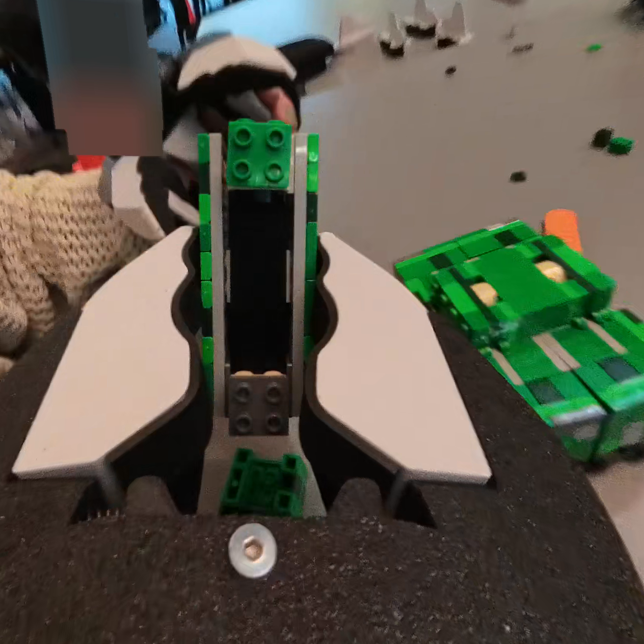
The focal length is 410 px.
distance the sub-assembly near 552,338 to point 546,453: 113 mm
camera depth of the sub-assembly near 552,338: 174 mm
point 345,247 camera distance: 117 mm
spatial distance point 399,544 to point 310,39: 774 mm
point 301,475 to point 98,560 dist: 153 mm
sensor-to-point 571,348 distance: 170 mm
